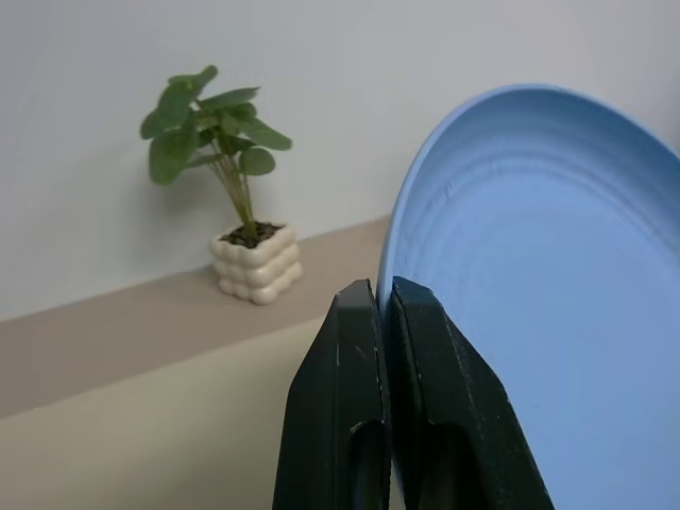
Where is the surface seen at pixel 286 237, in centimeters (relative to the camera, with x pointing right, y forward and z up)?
(-6.8, 54.5, 2.4)

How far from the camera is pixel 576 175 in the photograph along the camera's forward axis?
173 mm

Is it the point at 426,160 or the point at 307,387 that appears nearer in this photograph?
the point at 307,387

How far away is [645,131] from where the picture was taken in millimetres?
172

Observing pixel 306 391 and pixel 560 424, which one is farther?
pixel 560 424

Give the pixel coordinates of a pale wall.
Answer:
[319, 64]

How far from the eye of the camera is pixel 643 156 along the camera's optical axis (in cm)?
17.7

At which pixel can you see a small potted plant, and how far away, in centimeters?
[230,159], 50.5 centimeters

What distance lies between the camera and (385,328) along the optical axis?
0.281 feet

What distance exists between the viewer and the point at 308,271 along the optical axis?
1.949 feet

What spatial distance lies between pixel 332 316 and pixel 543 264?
4.14 inches

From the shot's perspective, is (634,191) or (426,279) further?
(634,191)

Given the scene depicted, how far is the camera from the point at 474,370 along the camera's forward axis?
0.07 metres

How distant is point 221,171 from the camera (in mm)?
512

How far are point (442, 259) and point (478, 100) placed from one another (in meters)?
0.06

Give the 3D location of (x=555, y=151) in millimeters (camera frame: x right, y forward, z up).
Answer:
(86, 167, 42)

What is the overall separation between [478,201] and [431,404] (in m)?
0.10

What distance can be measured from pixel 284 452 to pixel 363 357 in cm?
1.9

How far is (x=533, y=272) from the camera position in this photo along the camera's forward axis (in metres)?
0.15
